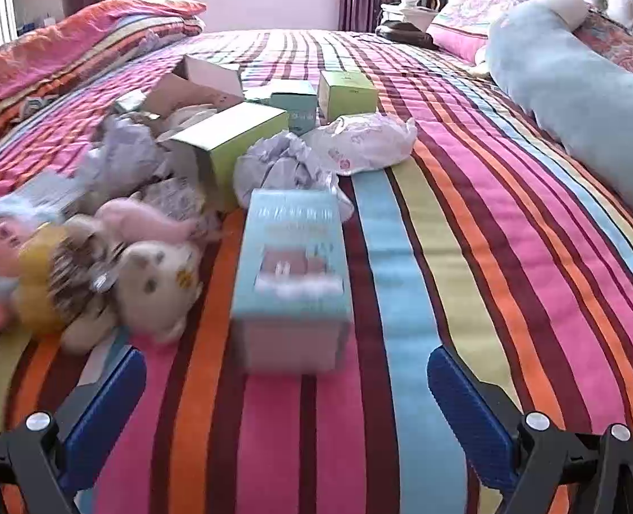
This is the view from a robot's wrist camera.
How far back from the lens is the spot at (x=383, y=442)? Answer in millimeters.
132 millimeters

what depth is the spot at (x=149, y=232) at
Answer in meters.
0.181 meters

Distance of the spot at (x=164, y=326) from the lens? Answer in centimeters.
15.9 centimeters

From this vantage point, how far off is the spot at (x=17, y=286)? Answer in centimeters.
14.0 centimeters

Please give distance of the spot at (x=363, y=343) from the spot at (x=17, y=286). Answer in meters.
0.193 meters

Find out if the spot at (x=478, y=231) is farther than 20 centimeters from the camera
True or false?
True

